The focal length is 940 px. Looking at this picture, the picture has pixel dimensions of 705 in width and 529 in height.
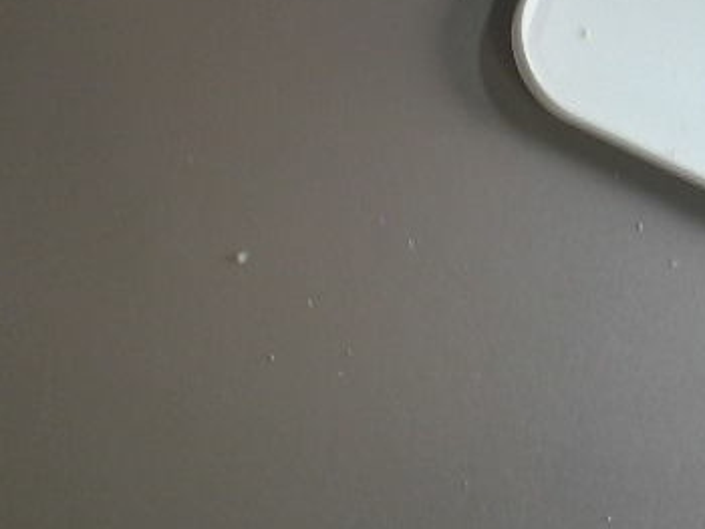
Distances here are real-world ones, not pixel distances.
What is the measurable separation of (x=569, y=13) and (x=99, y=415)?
22.8cm

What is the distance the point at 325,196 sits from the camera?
324 millimetres

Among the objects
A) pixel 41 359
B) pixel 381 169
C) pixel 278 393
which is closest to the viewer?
pixel 41 359

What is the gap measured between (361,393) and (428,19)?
5.48 inches

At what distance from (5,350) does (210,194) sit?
0.081m

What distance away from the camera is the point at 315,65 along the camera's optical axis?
328 millimetres

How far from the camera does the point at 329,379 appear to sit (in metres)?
0.317

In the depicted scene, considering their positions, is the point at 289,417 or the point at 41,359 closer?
the point at 41,359

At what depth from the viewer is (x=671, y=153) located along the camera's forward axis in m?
0.366

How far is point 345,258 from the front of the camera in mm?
323

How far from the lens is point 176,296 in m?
0.304

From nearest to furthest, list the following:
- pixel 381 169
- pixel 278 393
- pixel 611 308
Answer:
pixel 278 393 → pixel 381 169 → pixel 611 308

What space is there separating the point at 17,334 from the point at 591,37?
0.237 metres

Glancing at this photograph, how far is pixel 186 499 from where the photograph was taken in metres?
0.298

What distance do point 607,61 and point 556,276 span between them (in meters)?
0.089

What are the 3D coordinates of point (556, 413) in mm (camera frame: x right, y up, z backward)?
(73, -53, -341)

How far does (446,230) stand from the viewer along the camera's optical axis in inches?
13.25

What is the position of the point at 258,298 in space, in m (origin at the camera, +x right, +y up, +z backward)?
(-0.031, -0.011, -0.313)

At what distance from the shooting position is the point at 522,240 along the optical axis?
13.60 inches

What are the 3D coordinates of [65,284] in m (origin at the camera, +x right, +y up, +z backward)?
(-0.090, -0.006, -0.294)

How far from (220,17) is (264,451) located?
148mm

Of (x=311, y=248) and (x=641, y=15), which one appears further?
(x=641, y=15)

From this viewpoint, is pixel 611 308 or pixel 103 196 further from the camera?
pixel 611 308
